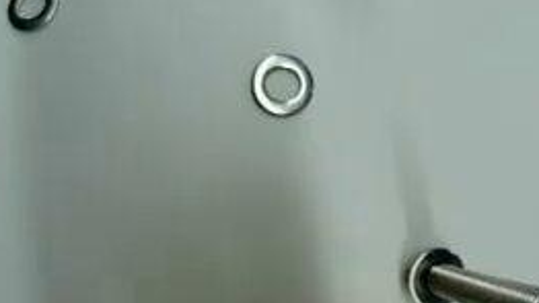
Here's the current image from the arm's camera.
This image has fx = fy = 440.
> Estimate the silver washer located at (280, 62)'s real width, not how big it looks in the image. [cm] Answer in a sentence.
The silver washer located at (280, 62) is roughly 1.9 cm across.
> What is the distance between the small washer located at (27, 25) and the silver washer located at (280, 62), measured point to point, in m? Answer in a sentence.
From the small washer located at (27, 25) to the silver washer located at (280, 62) it is 0.085 m.
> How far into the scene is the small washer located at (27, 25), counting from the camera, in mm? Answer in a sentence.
The z-distance from the camera to the small washer located at (27, 25) is 128 mm.
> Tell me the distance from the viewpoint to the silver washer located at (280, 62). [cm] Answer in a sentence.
The depth of the silver washer located at (280, 62) is 13.1 cm.
